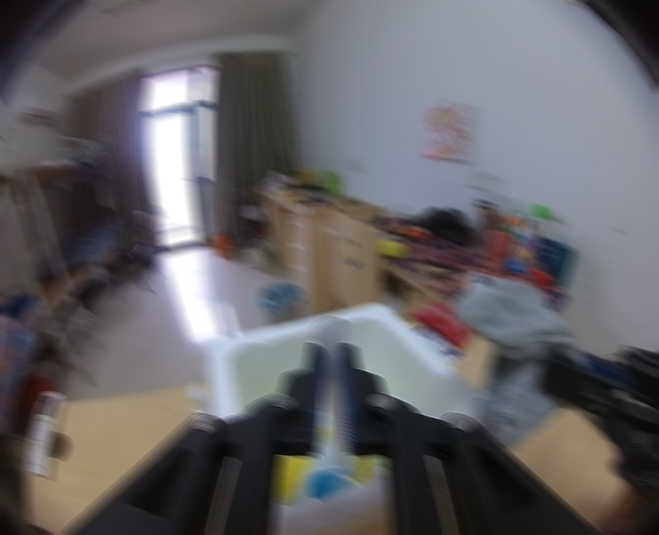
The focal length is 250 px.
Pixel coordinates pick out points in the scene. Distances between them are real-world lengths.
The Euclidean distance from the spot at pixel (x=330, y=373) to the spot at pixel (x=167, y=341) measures 179 cm.
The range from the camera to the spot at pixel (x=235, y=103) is 243 cm.
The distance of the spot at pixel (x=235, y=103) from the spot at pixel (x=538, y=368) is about 356 cm.
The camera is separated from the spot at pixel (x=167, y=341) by 146 cm.
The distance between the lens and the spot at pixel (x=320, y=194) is 216 cm.
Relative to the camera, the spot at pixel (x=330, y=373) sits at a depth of 11 cm.
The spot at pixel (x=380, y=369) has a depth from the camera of 24 cm.
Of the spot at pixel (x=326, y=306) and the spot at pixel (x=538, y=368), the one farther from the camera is the spot at pixel (x=326, y=306).
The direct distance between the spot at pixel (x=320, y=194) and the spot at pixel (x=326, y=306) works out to 106 cm.
